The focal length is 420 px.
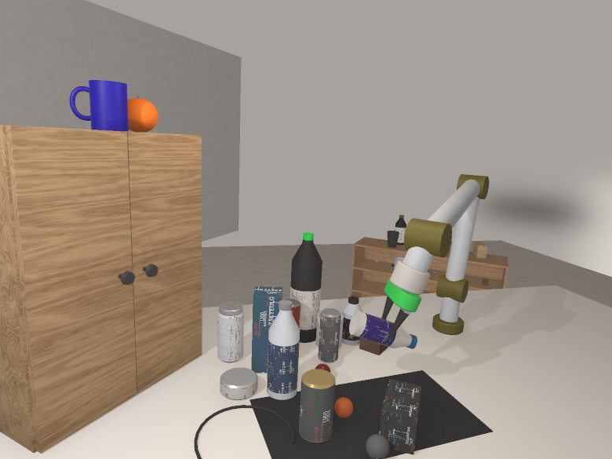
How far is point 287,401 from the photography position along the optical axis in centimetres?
93.3

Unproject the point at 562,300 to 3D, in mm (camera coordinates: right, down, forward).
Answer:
(1020, 281, 1662)

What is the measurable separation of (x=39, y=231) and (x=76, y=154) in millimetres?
142

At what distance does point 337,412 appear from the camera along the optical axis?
87.3 cm

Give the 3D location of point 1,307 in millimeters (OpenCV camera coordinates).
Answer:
(-520, 133, 722)

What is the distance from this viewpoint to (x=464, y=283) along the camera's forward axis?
127.4 cm

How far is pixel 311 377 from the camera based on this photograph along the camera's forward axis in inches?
31.90

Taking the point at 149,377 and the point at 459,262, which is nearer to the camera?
the point at 149,377

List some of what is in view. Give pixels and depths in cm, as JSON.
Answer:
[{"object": "can", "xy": [329, 335], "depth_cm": 108.3}, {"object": "ball", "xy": [377, 446], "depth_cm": 75.5}, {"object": "bottle", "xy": [307, 286], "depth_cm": 117.3}]

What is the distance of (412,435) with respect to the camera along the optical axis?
0.780 metres

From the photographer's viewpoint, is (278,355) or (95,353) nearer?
(95,353)

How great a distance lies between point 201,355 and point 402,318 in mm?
554

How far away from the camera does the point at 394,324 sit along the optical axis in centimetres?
89.1

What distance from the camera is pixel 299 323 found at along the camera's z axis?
1.156 meters

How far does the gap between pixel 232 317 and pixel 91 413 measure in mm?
357

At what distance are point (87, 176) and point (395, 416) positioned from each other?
2.338 feet

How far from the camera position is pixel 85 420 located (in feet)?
2.691
